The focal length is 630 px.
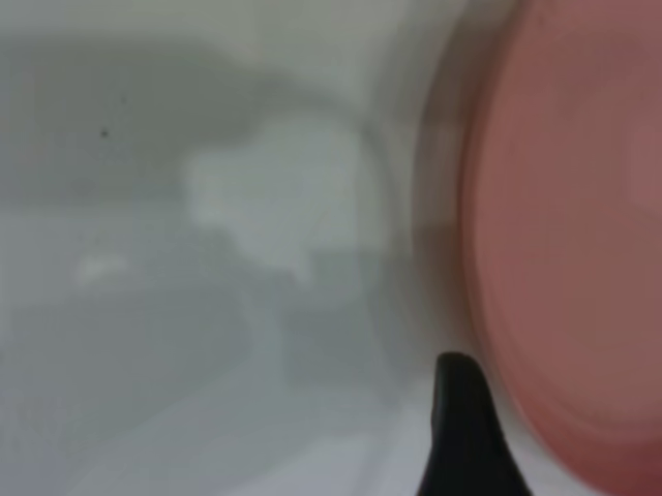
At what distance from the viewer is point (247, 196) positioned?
0.180 meters

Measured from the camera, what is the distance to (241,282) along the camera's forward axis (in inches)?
7.18

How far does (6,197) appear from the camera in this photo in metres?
0.160

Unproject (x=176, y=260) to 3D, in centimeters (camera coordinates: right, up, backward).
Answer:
(-4.5, -0.2, -17.5)

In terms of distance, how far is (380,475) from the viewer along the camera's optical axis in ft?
0.673

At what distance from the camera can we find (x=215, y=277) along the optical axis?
180 millimetres

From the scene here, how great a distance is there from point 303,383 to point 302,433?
0.051 ft

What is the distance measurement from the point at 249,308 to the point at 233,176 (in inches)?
1.51

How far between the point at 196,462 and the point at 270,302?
0.050 m

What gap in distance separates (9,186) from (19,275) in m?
0.023

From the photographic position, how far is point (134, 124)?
168 millimetres

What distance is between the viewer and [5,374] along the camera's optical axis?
16.4 cm

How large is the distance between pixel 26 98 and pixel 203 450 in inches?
4.16

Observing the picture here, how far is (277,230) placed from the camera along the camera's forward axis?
18.5 centimetres

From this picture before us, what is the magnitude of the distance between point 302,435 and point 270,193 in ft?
0.244

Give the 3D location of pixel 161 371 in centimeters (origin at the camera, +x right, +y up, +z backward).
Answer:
(-4.9, -3.2, -17.7)

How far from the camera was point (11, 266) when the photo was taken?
162 millimetres

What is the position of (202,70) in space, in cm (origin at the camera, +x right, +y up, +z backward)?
(-3.7, 5.0, -17.3)
